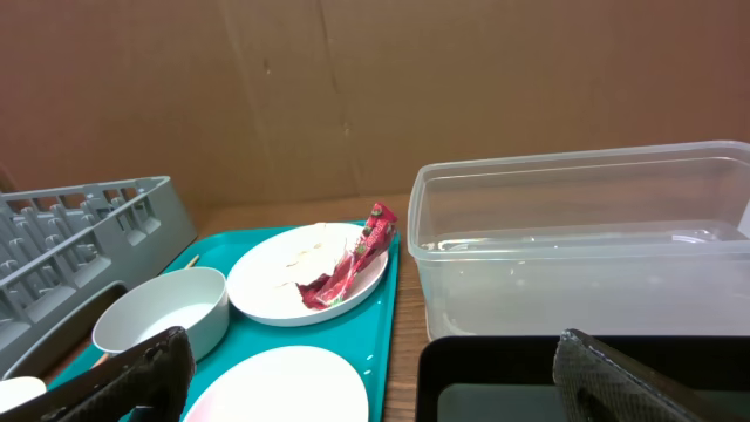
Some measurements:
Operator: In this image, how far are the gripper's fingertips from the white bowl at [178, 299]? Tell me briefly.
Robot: Close to 39.2 cm.
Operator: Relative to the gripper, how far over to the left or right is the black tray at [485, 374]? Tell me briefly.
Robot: Approximately 8.5 cm to the right.
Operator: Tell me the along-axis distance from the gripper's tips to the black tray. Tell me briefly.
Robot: Still 13.7 cm.
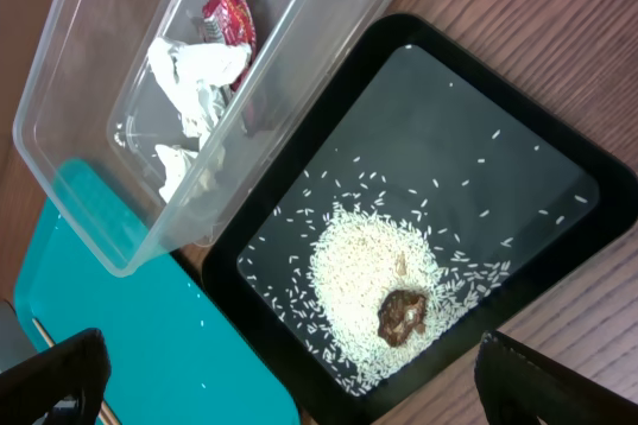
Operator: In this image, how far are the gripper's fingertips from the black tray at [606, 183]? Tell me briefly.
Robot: Close to 23.9 cm.
